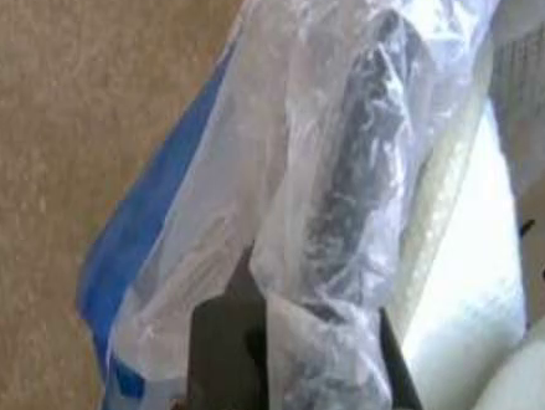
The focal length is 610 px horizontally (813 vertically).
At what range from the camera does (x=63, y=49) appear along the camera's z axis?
0.531 metres

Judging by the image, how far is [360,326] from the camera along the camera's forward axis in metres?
0.111

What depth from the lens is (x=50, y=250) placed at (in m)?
0.442

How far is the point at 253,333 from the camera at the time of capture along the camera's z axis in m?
0.120

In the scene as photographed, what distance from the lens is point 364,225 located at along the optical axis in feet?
0.368

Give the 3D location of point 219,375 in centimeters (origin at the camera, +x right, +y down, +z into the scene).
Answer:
(-1.0, 2.4, 11.3)

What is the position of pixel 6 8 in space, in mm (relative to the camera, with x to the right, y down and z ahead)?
(-237, -131, 534)

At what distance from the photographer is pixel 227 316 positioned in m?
0.124

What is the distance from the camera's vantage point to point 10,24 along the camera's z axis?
1.732ft

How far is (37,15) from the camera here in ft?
1.773

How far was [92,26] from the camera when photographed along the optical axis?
1.809 ft

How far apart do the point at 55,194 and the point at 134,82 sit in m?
0.113

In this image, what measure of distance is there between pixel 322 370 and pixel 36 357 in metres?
0.347

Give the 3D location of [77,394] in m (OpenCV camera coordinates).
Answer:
(-0.135, 0.098, 0.399)
